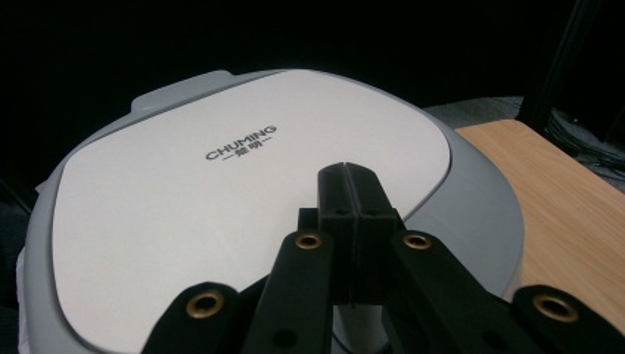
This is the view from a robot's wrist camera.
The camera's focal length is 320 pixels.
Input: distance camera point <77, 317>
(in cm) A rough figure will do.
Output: 10 cm.
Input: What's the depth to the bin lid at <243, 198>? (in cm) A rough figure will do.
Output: 13 cm.
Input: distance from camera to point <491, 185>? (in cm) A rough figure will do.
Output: 12 cm.
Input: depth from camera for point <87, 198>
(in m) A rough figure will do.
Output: 0.14 m.
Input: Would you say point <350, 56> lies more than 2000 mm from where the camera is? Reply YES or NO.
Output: NO.
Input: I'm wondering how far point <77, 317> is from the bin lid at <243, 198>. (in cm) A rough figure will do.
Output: 7 cm.
